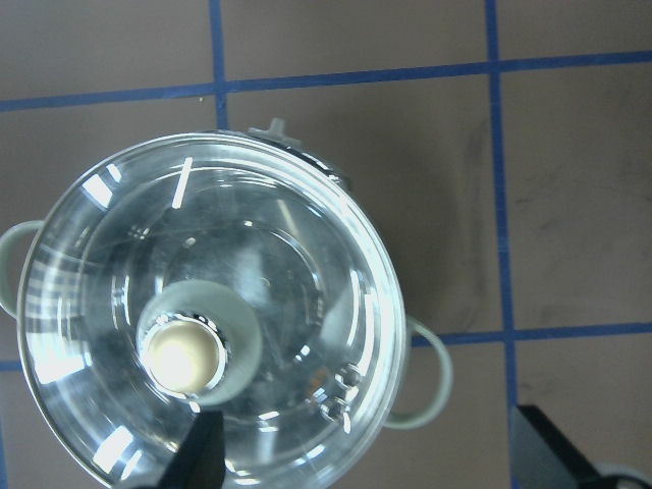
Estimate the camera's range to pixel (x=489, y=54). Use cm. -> Its depth is about 42.3 centimeters.
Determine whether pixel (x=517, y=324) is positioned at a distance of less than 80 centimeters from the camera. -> Yes
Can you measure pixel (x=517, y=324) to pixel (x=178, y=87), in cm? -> Looks like 38.3 centimeters.
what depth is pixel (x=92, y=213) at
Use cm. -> Roughly 33.6 centimeters from the viewpoint.
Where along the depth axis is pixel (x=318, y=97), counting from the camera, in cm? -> The camera is 43.0 centimeters from pixel (x=318, y=97).
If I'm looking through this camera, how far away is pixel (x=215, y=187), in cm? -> 36.1 centimeters from the camera.
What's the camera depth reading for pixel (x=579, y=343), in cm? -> Close to 43.8 centimeters.
